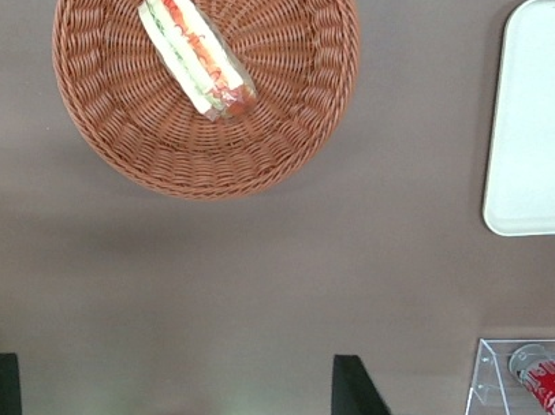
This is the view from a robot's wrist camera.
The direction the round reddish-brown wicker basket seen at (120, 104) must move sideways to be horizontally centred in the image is right.
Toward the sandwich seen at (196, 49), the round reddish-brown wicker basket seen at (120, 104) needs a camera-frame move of 8.4 cm right, 3.1 cm up and 10.2 cm back.
